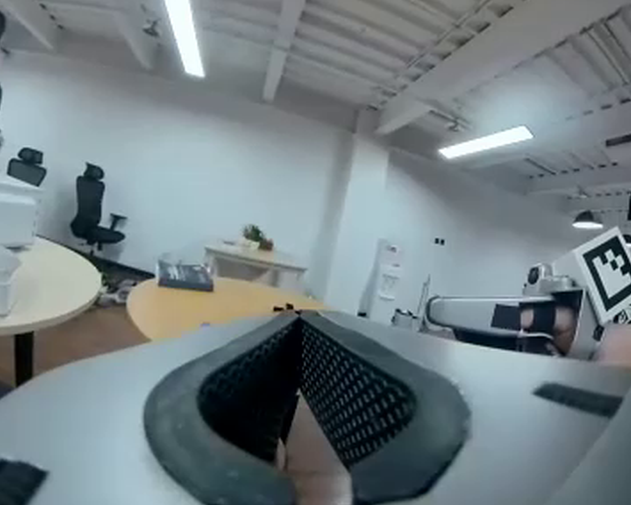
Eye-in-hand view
**Question:** Say the depth of point <240, 185>.
**Answer:** 329cm

**Question:** Is point <393, 310> out past 550cm from the camera?
**Answer:** nope

**Question:** distance point <438, 216> and point <52, 185>
**Answer:** 572cm

**Question:** How far from the camera would you say point <63, 164> is?
**Answer:** 257cm

**Question:** Quick one: point <306, 203> nearer the lens than point <534, 244>?
**Answer:** yep

**Question:** closest to cam between point <438, 216> and point <52, 185>?
**Answer:** point <52, 185>

